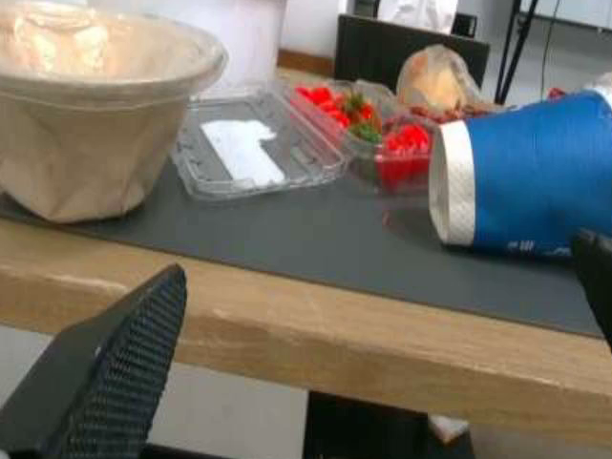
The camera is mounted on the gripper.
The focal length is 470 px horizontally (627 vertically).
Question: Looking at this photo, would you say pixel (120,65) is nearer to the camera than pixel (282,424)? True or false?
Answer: True

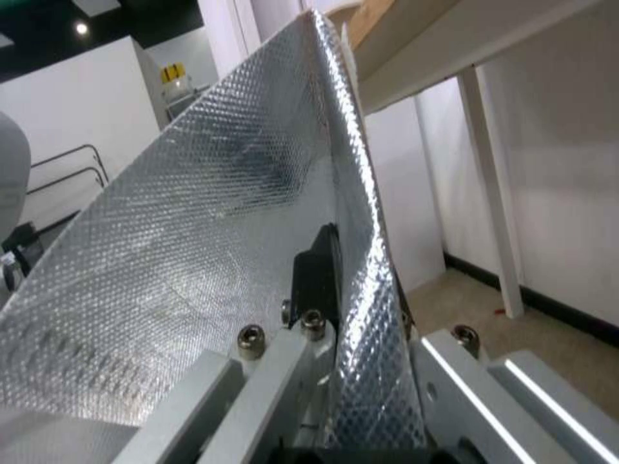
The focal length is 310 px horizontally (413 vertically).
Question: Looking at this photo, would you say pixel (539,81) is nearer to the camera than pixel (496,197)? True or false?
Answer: True

